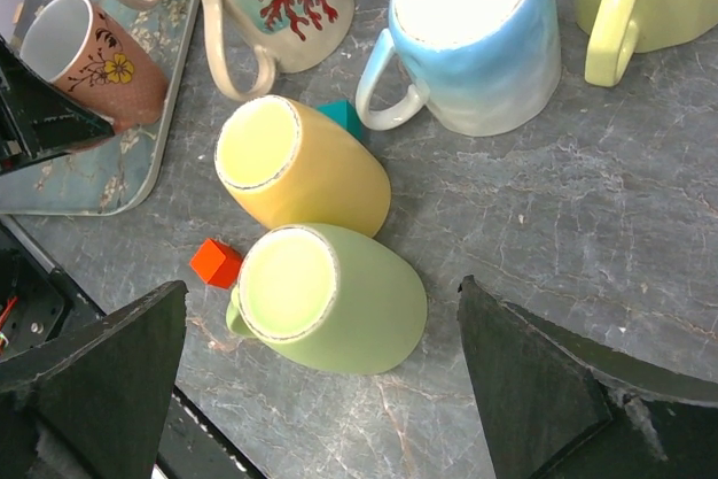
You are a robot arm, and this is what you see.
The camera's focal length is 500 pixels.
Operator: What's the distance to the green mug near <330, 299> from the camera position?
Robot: The green mug near <330, 299> sits about 223 mm away.
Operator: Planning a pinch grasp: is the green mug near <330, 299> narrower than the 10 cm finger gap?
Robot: yes
